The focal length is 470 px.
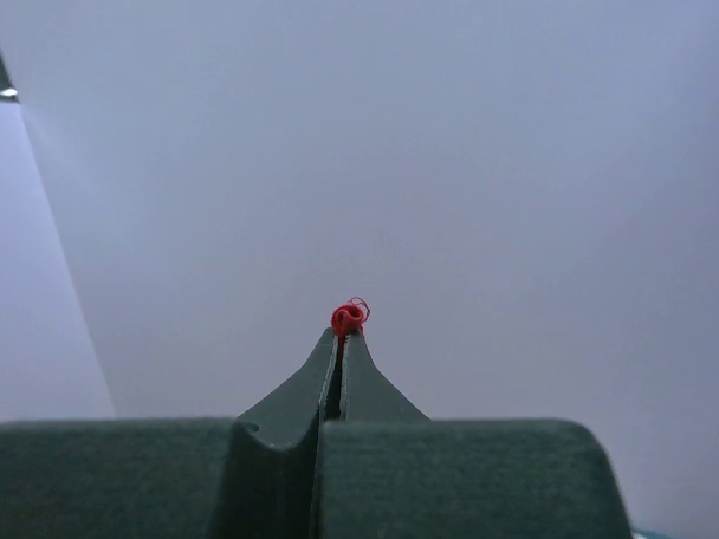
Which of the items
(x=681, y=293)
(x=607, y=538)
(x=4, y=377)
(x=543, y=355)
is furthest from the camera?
(x=4, y=377)

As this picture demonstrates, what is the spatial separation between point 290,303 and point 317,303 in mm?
53

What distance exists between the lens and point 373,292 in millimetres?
764

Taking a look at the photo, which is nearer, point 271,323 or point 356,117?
point 356,117

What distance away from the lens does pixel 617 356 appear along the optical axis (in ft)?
2.179

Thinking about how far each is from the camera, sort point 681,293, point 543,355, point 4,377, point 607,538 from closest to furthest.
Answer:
point 607,538, point 681,293, point 543,355, point 4,377

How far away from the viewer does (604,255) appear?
25.06 inches

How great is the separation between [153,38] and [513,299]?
2.395ft

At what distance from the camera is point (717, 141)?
562 millimetres

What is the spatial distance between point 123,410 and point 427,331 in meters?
0.729

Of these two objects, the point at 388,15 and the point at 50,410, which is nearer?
the point at 388,15

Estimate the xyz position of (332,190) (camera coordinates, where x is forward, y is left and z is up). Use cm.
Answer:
(74.2, 4.2, 12.5)

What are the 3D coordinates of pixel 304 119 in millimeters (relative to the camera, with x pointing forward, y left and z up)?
(729, 86, 234)

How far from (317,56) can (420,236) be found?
1.027 feet

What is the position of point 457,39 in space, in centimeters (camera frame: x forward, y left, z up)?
(63.1, -13.3, 31.2)

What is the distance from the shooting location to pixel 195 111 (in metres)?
0.789

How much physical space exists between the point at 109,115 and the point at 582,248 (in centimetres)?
83.5

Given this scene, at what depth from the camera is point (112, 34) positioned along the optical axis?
2.645 feet

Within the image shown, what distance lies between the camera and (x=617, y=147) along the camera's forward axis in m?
0.600

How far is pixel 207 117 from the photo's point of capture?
78.3 centimetres

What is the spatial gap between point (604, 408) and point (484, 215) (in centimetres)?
34.4

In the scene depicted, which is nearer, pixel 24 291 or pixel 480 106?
pixel 480 106

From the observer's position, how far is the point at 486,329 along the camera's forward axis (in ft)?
2.355
